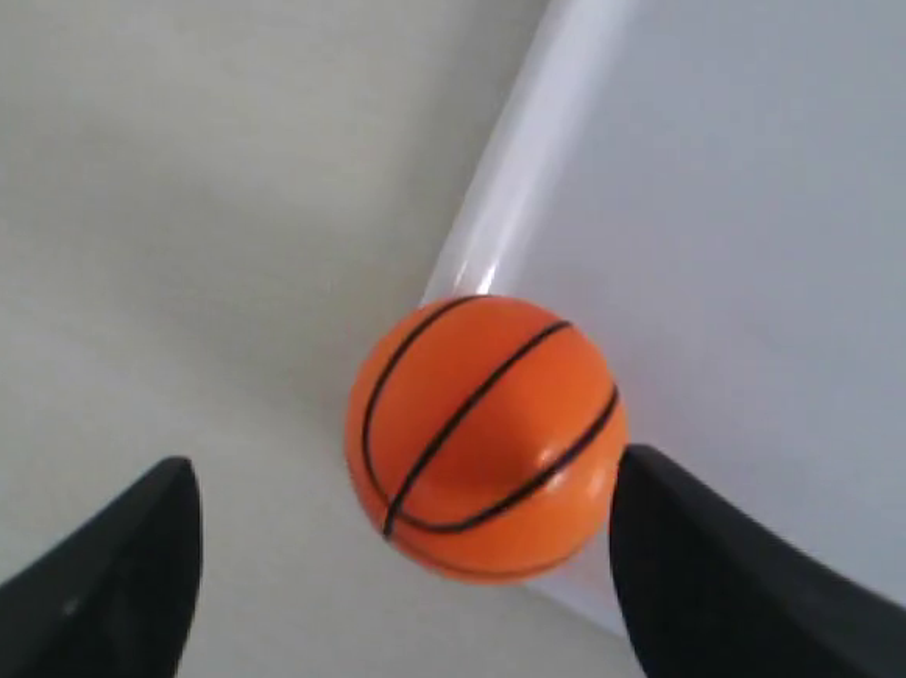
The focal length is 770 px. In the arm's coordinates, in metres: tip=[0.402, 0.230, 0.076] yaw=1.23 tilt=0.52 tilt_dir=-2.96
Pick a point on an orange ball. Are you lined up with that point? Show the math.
Orange ball: at (485, 437)
Where the gripper would land: (445, 497)
Gap right in the image ~ 0.008 m
Gap up in the image ~ 0.011 m
Image right, in the arm's axes = (cos(yaw), sin(yaw)) = (cos(1.23), sin(1.23)) = (0.334, 0.942)
Image up, in the arm's axes = (-sin(yaw), cos(yaw)) = (-0.942, 0.334)
Move = gap right * image right + gap up * image up = 0.008 * (0.334, 0.942) + 0.011 * (-0.942, 0.334) = (-0.008, 0.011) m
New position = tip + move = (0.402, 0.230) + (-0.008, 0.011) = (0.394, 0.241) m
Distance to move = sqrt((-0.008)**2 + 0.011**2) = 0.014 m
Lined up (within 0.02 m)? 0.014 < 0.02, so yes
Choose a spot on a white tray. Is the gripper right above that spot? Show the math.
White tray: at (782, 273)
Where the gripper would land: (445, 497)
Gap right in the image ~ 0.069 m
Gap up in the image ~ 0.048 m
Image right, in the arm's axes = (cos(yaw), sin(yaw)) = (cos(1.23), sin(1.23)) = (0.334, 0.942)
Image up, in the arm's axes = (-sin(yaw), cos(yaw)) = (-0.942, 0.334)
Move = gap right * image right + gap up * image up = 0.069 * (0.334, 0.942) + 0.048 * (-0.942, 0.334) = (-0.022, 0.081) m
New position = tip + move = (0.402, 0.230) + (-0.022, 0.081) = (0.380, 0.311) m
Distance to move = sqrt((-0.022)**2 + 0.081**2) = 0.084 m
Lined up (within 0.02 m)? 0.084 >= 0.02, so no
